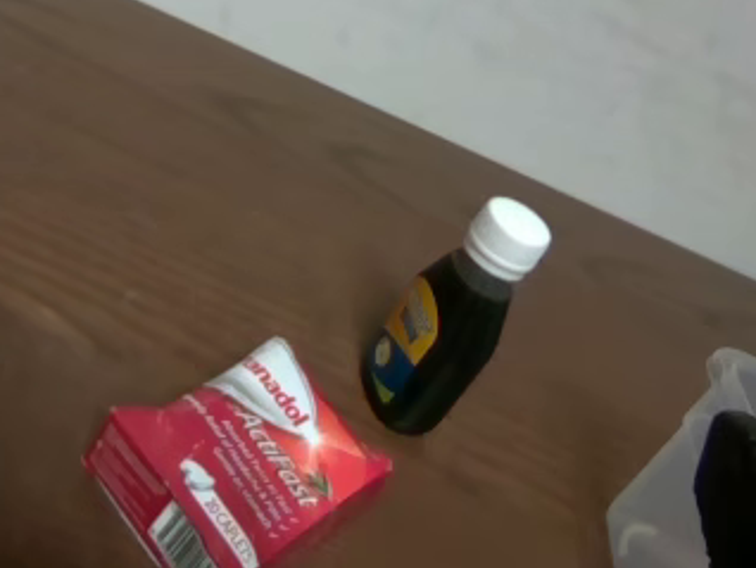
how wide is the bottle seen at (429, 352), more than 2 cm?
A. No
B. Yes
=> B
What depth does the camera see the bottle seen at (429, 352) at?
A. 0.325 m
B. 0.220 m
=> A
